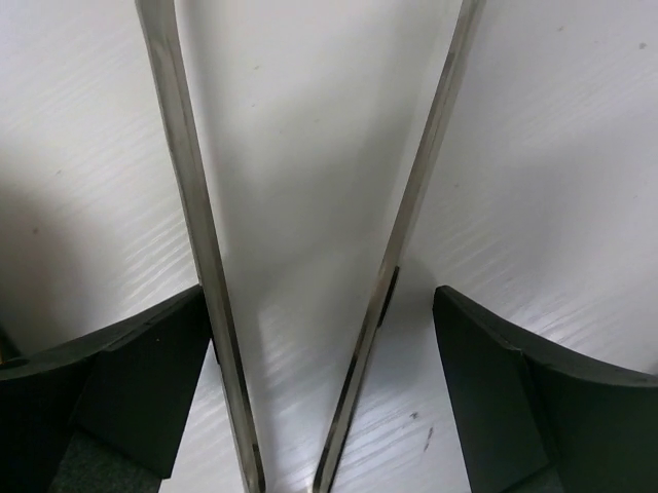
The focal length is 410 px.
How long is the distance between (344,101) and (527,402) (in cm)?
11.0

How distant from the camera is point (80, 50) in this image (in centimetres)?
14.1

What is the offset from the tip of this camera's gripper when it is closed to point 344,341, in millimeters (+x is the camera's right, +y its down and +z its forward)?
(8, 18, 4)

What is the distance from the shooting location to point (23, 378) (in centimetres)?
6.5

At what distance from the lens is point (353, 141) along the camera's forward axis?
5.67 inches

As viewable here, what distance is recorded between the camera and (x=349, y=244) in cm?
14.9

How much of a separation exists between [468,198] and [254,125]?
81mm

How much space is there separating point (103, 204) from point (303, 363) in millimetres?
95

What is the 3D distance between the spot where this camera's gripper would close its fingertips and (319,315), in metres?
0.009

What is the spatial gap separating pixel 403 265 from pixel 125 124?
113 mm

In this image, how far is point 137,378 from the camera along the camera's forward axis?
94mm

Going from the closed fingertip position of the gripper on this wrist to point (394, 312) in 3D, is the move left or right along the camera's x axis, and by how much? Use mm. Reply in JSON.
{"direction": "right", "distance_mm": 27}

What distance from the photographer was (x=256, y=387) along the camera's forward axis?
0.511 ft

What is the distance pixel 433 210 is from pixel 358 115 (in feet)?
0.142

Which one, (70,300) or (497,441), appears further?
(70,300)

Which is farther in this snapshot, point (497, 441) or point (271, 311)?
point (271, 311)

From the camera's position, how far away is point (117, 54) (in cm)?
14.1

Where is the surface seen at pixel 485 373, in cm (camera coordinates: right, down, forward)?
(3.6, 3.2, 9.8)

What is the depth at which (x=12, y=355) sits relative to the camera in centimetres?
15.0

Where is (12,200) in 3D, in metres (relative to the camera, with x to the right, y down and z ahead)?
(-0.121, -0.016, 0.148)

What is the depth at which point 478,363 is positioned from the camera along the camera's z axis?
103mm

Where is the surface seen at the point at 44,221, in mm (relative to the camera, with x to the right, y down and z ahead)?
(-109, -8, 149)

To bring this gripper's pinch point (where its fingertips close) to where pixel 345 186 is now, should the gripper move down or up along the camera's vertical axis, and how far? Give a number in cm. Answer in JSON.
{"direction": "up", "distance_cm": 4.0}

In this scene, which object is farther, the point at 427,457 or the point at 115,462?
the point at 427,457

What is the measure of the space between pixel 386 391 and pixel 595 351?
8.1 centimetres
